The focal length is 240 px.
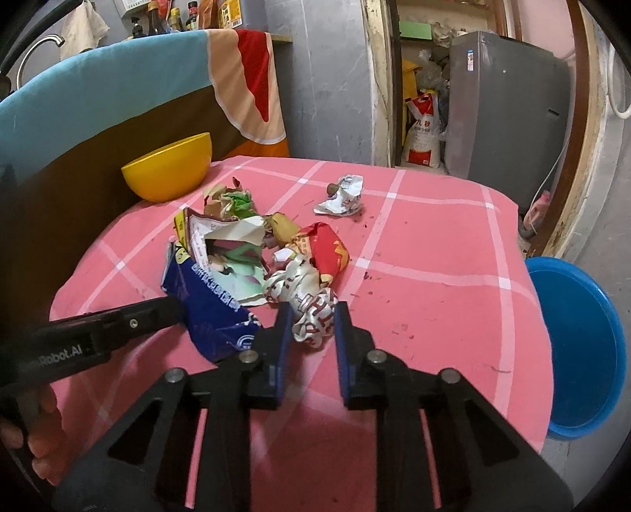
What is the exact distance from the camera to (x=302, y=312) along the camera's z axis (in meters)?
0.12

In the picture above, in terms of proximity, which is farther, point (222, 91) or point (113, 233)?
point (222, 91)

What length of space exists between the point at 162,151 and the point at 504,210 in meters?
0.38

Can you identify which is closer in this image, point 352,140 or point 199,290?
point 199,290

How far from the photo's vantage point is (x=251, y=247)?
153mm

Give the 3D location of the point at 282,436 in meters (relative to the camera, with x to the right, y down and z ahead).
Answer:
(-0.015, 0.083, 0.087)

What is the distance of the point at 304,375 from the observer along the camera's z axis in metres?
0.11

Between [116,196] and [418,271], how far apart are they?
381 mm

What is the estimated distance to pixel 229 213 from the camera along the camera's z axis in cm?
20.3

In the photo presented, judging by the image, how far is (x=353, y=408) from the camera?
2.61 inches

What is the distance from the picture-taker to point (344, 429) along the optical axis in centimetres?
8.8

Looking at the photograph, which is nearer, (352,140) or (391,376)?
(391,376)

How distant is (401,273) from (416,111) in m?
1.44

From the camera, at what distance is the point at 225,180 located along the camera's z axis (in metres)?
0.28

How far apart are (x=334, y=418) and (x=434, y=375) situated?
5.2 centimetres

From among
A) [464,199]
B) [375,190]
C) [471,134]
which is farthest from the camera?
[471,134]

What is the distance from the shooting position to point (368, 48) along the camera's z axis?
421 mm

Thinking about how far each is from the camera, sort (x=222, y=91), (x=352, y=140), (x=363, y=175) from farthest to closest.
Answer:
(x=352, y=140)
(x=222, y=91)
(x=363, y=175)

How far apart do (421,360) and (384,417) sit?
6.7 centimetres

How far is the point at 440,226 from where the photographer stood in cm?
18.5

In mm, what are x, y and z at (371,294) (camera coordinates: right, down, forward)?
(35, 24, 148)

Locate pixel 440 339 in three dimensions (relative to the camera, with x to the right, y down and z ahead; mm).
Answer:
(69, 46, 114)

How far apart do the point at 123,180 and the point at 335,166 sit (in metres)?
0.30
